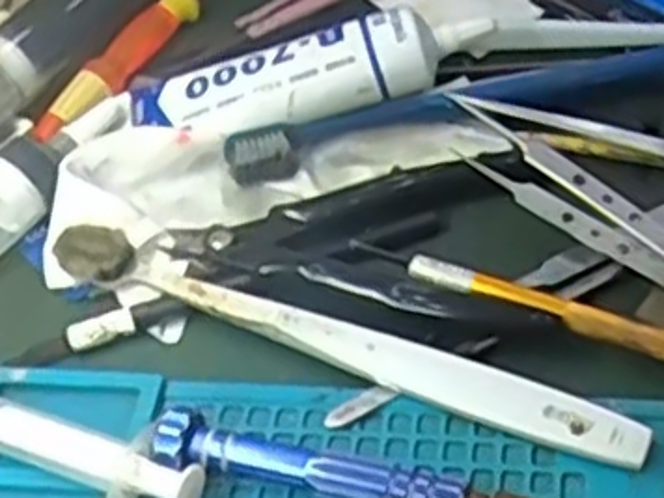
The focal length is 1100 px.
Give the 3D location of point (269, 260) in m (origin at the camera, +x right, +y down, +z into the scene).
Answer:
(-0.019, 0.003, 0.336)

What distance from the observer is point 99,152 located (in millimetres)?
370

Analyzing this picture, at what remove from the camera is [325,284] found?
32.8 cm

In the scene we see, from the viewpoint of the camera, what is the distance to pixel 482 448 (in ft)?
0.971

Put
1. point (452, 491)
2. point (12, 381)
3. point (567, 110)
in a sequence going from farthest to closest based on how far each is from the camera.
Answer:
1. point (567, 110)
2. point (12, 381)
3. point (452, 491)

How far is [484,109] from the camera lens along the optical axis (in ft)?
1.212

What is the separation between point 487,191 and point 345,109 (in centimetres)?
5.9

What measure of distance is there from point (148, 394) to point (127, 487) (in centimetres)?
3.4

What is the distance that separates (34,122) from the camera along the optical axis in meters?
0.392

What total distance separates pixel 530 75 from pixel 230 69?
104 millimetres

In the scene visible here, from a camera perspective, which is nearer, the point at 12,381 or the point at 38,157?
the point at 12,381

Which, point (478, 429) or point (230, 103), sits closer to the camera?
point (478, 429)

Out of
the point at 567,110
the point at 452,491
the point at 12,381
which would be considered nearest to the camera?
the point at 452,491

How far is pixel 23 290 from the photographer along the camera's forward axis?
0.355m

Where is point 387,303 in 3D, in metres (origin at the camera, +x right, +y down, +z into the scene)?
(0.016, 0.016, 0.323)

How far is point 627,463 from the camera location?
0.923ft

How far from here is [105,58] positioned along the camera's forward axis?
0.410m

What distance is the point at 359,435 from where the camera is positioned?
0.304 m

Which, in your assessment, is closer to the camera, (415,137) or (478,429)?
(478,429)

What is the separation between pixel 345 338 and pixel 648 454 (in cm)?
8.9

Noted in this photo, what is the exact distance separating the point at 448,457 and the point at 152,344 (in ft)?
0.324

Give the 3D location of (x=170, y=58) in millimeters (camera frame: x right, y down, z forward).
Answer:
(-61, -72, 425)

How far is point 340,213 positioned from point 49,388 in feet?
0.339
